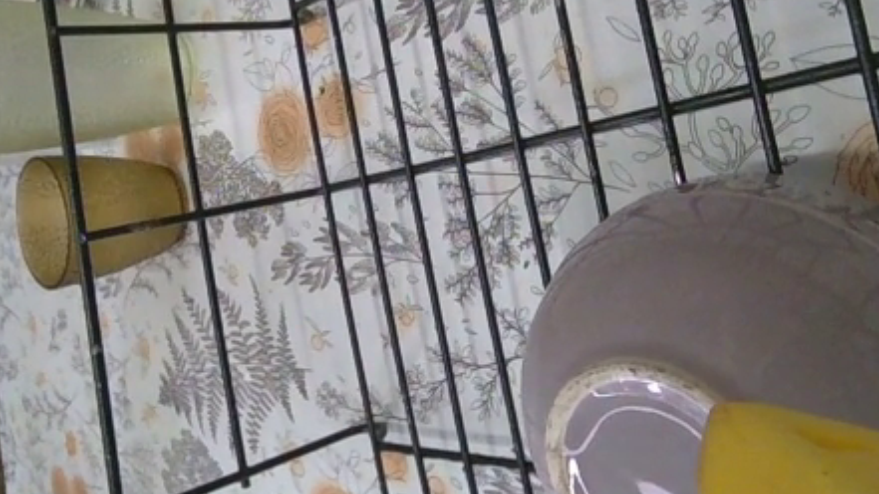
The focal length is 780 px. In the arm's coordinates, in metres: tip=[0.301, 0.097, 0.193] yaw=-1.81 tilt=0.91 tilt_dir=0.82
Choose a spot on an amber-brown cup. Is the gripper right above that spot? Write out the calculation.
Amber-brown cup: at (124, 190)
Going straight down, the gripper lands at: (705, 300)
Offset right in the picture ≈ -0.325 m
Offset up in the picture ≈ 0.002 m
Picture right, in the arm's axes = (cos(yaw), sin(yaw)) = (cos(-1.81), sin(-1.81)) = (-0.237, -0.972)
Picture up, in the arm's axes = (-sin(yaw), cos(yaw)) = (0.972, -0.237)
Move = offset right × picture right + offset up × picture up = -0.325 × (-0.237, -0.972) + 0.002 × (0.972, -0.237) = (0.079, 0.315) m
Target = tip + move = (0.301, 0.097) + (0.079, 0.315) = (0.380, 0.412) m
Distance to move = √(0.079² + 0.315²) = 0.325 m
Lined up (within 0.02 m)? 0.325 ≥ 0.02, so no
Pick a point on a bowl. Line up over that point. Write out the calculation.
Bowl: at (776, 289)
Going straight down, the gripper lands at: (705, 300)
Offset right in the picture ≈ 0.012 m
Offset up in the picture ≈ 0.003 m
Picture right, in the arm's axes = (cos(yaw), sin(yaw)) = (cos(-1.81), sin(-1.81)) = (-0.237, -0.972)
Picture up, in the arm's axes = (-sin(yaw), cos(yaw)) = (0.972, -0.237)
Move = offset right × picture right + offset up × picture up = 0.012 × (-0.237, -0.972) + 0.003 × (0.972, -0.237) = (0.000, -0.012) m
Target = tip + move = (0.301, 0.097) + (0.000, -0.012) = (0.301, 0.085) m
Distance to move = √(0.000² + (-0.012)²) = 0.012 m
Lined up to begin with (within 0.02 m)? 0.012 < 0.02, so yes
